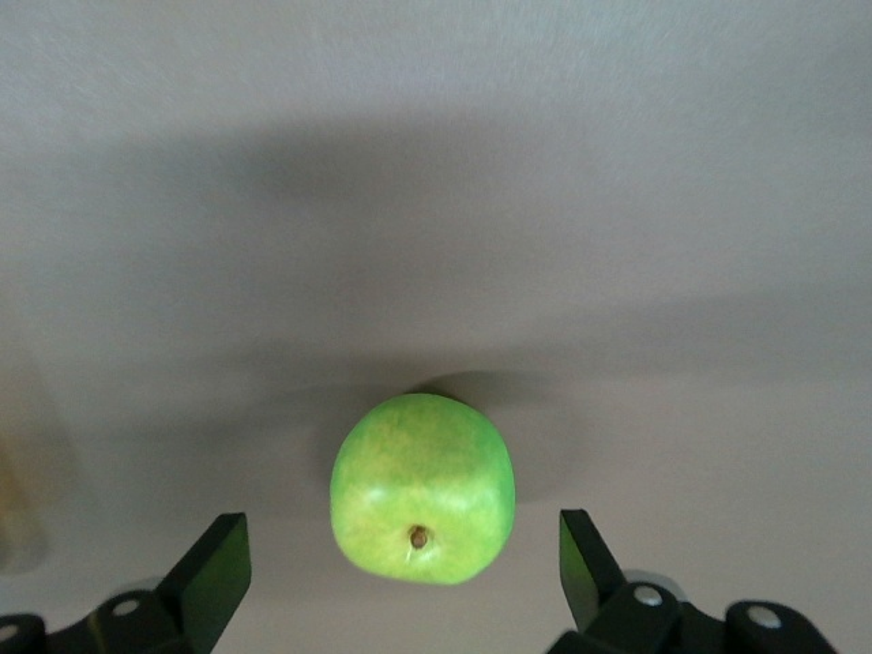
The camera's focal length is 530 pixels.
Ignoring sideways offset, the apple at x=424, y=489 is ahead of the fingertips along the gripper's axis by 3.6 cm.
